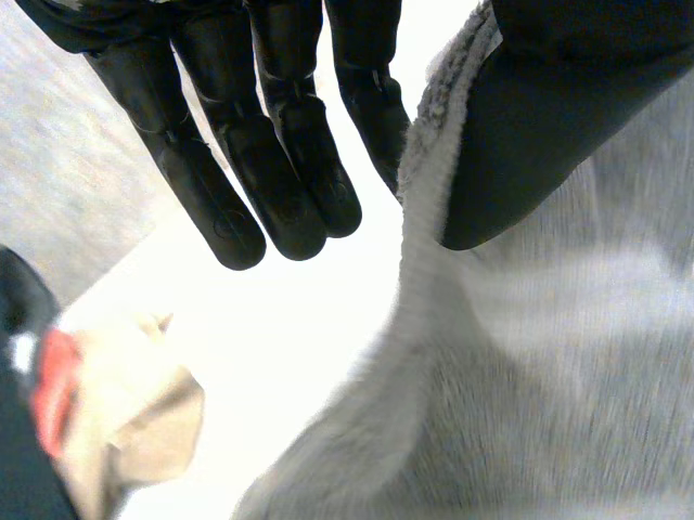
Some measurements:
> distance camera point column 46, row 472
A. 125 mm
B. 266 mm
B. 266 mm
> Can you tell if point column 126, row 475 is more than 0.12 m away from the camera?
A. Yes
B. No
A. Yes
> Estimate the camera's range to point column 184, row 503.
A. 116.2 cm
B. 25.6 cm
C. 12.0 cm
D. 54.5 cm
B. 25.6 cm
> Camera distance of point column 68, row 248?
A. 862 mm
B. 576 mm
B. 576 mm
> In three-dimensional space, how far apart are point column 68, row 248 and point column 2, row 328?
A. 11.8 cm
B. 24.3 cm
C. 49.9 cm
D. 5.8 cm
B. 24.3 cm
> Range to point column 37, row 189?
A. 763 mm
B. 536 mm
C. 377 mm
B. 536 mm
